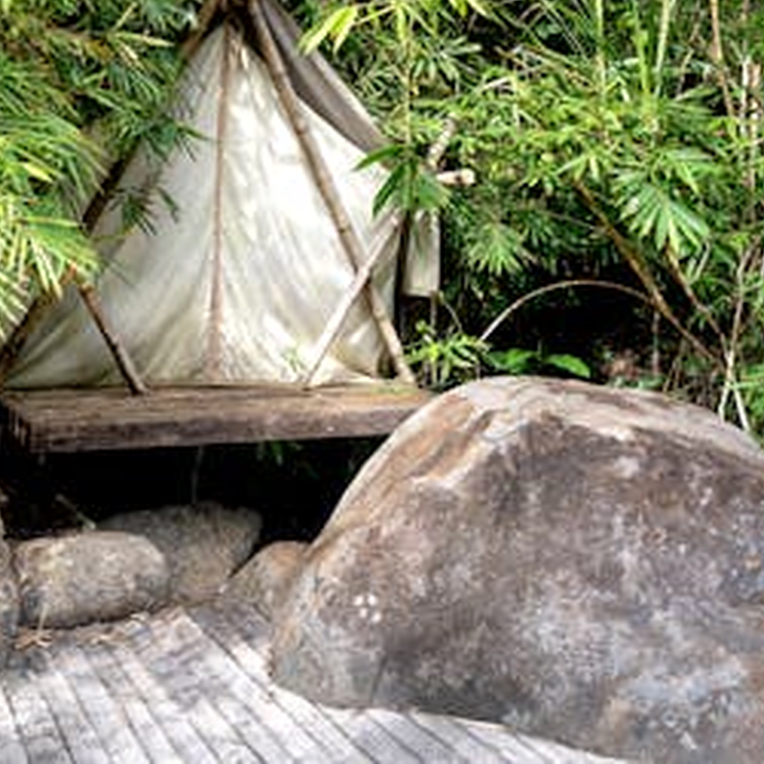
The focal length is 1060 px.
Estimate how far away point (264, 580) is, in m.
3.406
